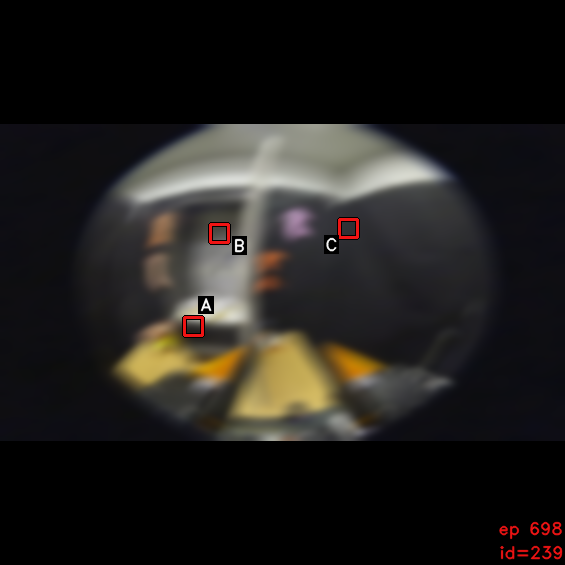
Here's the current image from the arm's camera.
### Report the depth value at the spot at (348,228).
104.3 centimetres.

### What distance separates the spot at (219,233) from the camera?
69.0 centimetres.

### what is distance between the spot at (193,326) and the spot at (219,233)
61.0 centimetres.

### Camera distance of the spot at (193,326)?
63.6 centimetres.

